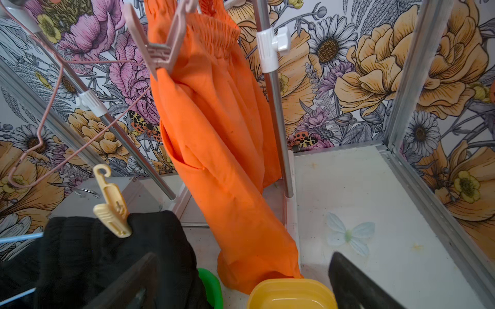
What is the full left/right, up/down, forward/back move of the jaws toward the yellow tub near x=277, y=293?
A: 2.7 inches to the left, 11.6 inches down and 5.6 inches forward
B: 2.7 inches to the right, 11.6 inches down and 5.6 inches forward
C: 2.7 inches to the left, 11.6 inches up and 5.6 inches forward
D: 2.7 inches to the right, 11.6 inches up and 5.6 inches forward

B

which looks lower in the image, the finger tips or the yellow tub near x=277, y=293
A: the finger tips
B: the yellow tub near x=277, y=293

B

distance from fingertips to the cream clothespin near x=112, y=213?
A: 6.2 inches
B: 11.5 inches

A

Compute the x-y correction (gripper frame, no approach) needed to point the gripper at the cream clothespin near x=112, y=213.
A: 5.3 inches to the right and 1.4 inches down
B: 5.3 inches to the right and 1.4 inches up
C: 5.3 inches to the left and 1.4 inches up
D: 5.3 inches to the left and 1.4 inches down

D

